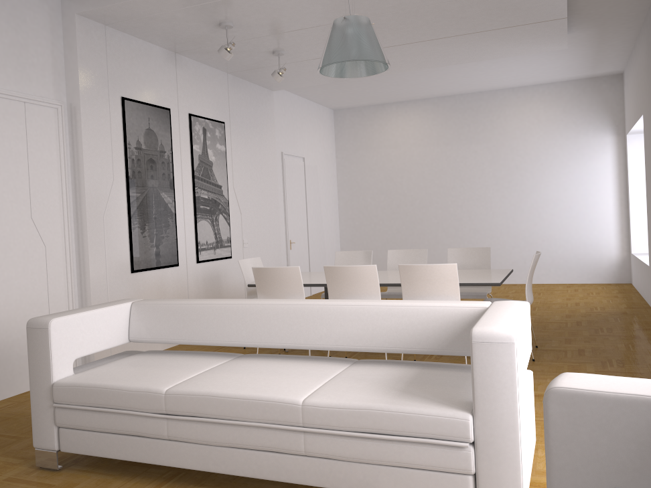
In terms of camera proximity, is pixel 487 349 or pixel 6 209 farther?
pixel 6 209

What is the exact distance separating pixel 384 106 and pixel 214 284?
5.69 m

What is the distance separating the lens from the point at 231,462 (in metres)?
2.85

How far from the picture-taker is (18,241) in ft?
16.3

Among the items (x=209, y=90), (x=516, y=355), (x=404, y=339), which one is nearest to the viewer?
(x=516, y=355)

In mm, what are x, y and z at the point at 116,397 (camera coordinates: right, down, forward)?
(-1078, 789, 3074)

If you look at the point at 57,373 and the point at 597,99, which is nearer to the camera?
the point at 57,373

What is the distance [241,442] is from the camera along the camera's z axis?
281 cm

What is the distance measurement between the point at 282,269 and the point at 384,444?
9.24 ft

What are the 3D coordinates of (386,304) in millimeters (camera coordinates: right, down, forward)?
(325, 323, 3199)

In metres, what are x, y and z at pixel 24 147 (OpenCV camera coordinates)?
(-2.57, -0.82, 5.05)

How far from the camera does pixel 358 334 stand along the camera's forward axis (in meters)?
3.22

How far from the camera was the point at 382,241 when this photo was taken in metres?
11.6

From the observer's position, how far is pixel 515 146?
10540mm

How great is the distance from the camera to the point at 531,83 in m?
10.2

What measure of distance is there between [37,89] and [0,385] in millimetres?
2528

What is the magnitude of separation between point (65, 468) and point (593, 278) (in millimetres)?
9136

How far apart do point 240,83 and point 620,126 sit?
6.36 metres

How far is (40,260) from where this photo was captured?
17.0 ft

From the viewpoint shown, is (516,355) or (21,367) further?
(21,367)

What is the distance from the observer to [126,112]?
597 centimetres

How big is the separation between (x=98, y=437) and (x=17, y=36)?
3.63m

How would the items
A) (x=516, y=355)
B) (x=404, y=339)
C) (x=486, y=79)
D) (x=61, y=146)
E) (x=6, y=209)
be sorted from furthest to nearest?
1. (x=486, y=79)
2. (x=61, y=146)
3. (x=6, y=209)
4. (x=404, y=339)
5. (x=516, y=355)
